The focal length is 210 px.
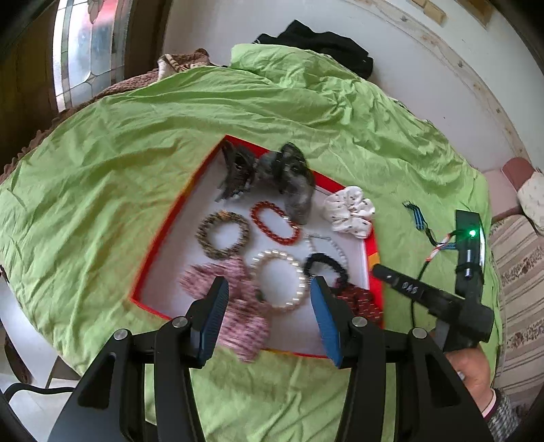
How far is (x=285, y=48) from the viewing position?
451 mm

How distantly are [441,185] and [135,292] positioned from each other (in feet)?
2.594

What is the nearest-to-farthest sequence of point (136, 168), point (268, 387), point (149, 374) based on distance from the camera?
point (149, 374) → point (268, 387) → point (136, 168)

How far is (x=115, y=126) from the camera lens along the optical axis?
245mm

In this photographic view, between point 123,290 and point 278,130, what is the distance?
15.75 inches

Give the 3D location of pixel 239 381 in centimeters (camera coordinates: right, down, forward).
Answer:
(-2.7, 13.6, 14.6)

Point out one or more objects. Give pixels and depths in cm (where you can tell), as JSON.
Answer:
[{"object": "pearl bracelet", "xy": [283, 282]}, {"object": "red-rimmed tray", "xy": [162, 234], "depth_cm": 19.4}]

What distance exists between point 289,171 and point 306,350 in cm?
20.4

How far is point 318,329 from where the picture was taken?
0.665 ft

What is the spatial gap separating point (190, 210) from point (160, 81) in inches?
15.33

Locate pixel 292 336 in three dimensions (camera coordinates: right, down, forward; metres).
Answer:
(0.023, 0.111, 0.191)

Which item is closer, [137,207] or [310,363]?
[310,363]

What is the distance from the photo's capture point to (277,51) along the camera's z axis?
456mm

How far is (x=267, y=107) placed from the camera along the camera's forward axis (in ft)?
1.417

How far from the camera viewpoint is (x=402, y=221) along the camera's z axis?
15.58 inches

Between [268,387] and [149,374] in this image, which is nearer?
[149,374]

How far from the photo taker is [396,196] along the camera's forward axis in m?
0.449

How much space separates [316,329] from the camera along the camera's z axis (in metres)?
0.202
